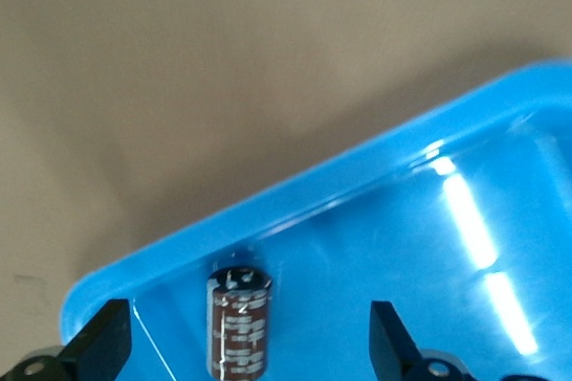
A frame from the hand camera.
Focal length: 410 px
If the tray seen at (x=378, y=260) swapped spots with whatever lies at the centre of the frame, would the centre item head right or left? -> right
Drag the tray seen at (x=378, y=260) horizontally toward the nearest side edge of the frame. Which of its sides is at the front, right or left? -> right
